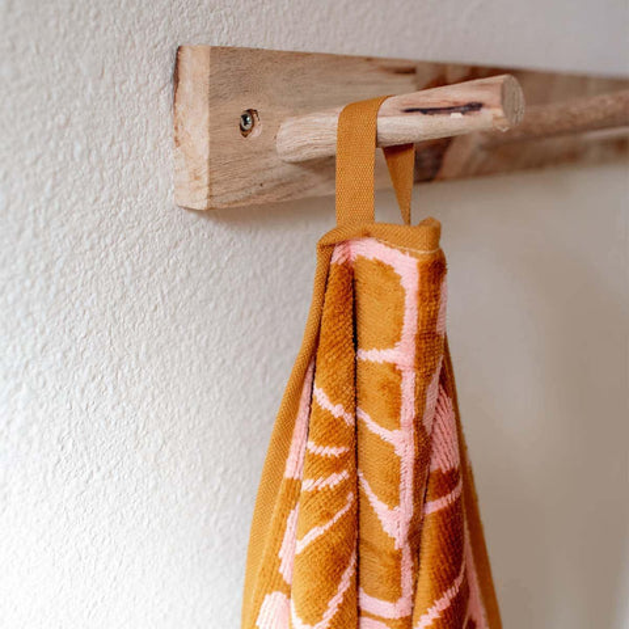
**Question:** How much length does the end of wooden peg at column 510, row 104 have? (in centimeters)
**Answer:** 2.1 centimeters

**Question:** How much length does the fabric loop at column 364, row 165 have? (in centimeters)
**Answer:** 5.1 centimeters

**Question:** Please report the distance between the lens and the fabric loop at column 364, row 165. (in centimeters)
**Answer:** 46.1 centimeters

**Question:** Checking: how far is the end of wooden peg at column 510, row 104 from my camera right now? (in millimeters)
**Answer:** 422 millimeters

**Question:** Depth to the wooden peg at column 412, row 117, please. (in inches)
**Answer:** 17.6 inches

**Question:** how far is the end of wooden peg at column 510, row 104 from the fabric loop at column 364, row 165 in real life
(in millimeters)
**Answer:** 69 millimeters

